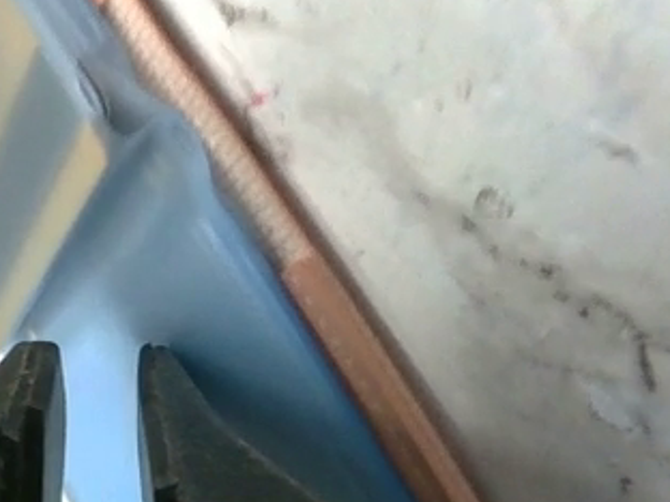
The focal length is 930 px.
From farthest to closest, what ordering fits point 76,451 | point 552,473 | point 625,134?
point 76,451 → point 552,473 → point 625,134

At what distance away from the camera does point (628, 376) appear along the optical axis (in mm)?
98

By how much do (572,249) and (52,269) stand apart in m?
0.093

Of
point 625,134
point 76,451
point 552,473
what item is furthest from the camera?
point 76,451

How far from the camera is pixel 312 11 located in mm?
104

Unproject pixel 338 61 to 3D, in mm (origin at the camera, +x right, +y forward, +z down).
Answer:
(0, 105, -21)

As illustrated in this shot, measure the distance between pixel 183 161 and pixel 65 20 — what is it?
0.026m

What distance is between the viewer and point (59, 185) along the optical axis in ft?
0.466

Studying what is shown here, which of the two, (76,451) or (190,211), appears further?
(76,451)

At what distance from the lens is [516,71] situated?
0.092 m

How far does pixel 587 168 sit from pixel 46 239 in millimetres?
94

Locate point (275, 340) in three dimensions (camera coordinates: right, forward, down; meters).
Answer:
(-0.008, 0.125, 0.012)

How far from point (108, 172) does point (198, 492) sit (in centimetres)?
6.1

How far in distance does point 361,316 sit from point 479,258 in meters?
0.021

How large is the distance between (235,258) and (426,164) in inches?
1.27

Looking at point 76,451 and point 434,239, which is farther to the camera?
point 76,451

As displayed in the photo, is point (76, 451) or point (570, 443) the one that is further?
point (76, 451)

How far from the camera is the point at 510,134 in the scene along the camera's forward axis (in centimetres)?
9.5

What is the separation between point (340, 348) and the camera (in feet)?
0.397

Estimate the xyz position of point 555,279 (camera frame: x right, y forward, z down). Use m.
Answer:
(0.021, 0.099, 0.003)

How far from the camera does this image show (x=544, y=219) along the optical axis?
0.317 feet

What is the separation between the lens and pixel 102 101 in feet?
0.414

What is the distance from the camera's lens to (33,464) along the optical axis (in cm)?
9.8
